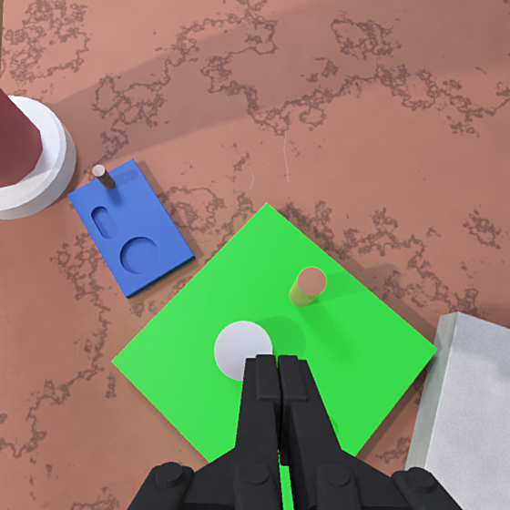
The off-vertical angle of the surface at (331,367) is 90 deg.
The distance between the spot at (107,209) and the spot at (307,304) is 15 cm.
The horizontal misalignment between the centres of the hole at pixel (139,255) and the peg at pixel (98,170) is 6 cm.
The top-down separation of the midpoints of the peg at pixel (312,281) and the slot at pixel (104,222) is 14 cm.
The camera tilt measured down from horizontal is 75 deg.
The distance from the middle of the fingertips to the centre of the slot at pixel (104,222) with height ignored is 15 cm.
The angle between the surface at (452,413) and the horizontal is 0 deg.
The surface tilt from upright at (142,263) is 90 deg.
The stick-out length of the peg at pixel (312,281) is 5 cm.
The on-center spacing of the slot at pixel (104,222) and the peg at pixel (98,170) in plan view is 3 cm.
